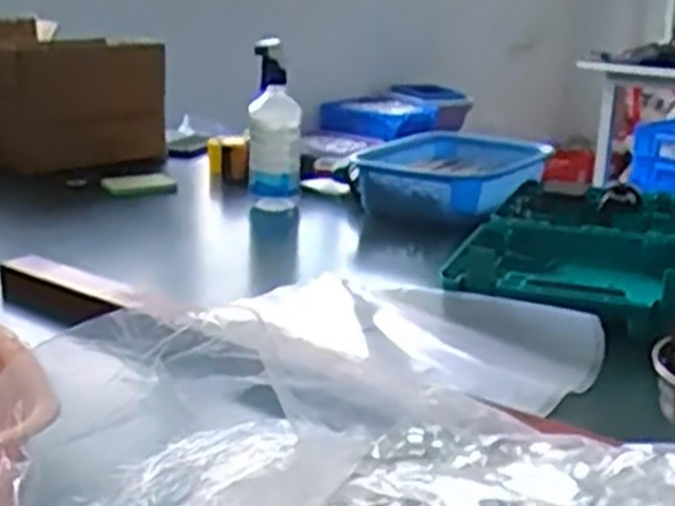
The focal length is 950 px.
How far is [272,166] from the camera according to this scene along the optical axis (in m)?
1.18

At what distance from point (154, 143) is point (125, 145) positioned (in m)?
0.06

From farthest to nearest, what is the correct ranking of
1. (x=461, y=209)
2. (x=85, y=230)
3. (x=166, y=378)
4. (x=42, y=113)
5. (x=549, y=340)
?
(x=42, y=113)
(x=85, y=230)
(x=461, y=209)
(x=549, y=340)
(x=166, y=378)

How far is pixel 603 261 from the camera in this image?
0.99m

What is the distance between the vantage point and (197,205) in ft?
4.52

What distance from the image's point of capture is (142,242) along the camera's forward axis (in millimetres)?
1307

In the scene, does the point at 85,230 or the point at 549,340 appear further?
the point at 85,230

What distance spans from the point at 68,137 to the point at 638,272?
3.024 ft

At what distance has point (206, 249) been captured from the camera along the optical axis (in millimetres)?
1315

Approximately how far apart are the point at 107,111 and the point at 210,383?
1071 mm

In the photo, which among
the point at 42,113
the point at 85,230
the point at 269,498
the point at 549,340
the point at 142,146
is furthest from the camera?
the point at 142,146

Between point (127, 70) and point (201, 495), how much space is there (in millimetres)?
1100

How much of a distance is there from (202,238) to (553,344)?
678 millimetres

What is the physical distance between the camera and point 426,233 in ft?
3.85

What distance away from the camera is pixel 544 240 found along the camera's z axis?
1014 millimetres

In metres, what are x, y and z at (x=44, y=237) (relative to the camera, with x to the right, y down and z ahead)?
(-0.387, -0.020, 1.241)

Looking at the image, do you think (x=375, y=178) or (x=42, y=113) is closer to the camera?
(x=375, y=178)

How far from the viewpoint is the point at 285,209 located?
1.22m

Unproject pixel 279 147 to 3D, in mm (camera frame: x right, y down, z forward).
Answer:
(-72, -129, 1166)

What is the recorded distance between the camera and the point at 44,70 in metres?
1.32

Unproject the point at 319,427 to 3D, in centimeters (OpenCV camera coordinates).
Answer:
(-0.9, 8.8, 47.9)

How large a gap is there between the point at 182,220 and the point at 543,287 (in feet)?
2.06

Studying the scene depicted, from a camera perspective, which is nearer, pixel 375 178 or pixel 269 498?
pixel 269 498
